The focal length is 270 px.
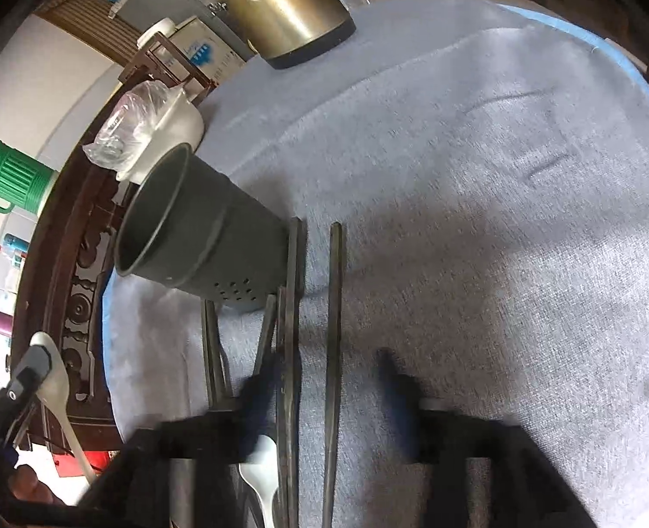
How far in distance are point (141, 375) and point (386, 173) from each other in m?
0.33

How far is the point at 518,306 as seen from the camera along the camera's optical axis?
10.8cm

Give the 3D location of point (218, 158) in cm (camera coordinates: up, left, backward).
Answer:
(13.5, 13.3, -30.1)

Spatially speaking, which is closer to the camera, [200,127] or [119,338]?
[119,338]

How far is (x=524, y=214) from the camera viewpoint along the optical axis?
0.391 feet

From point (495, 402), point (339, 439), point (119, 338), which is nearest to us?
point (495, 402)

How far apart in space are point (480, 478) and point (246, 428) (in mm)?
119

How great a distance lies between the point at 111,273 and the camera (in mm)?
413

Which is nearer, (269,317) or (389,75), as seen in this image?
(269,317)

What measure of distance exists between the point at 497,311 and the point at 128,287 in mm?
448

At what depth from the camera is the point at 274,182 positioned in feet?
0.74

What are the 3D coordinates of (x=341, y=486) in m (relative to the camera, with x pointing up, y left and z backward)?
(-0.129, -0.010, -0.116)

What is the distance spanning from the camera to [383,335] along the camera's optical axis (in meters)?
0.14

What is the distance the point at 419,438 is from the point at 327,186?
0.564 ft

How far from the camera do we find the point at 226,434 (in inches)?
2.76

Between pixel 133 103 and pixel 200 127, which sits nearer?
pixel 133 103

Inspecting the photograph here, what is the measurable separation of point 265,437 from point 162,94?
0.44 meters

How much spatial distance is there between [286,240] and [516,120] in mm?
192

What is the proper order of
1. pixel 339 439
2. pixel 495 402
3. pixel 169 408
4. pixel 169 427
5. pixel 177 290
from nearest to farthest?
1. pixel 169 427
2. pixel 495 402
3. pixel 339 439
4. pixel 169 408
5. pixel 177 290

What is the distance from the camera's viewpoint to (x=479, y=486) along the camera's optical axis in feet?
0.27

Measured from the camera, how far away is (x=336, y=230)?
176 mm

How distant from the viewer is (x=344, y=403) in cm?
13.5

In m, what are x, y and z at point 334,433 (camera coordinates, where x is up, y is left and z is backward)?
(-0.096, -0.006, -0.131)
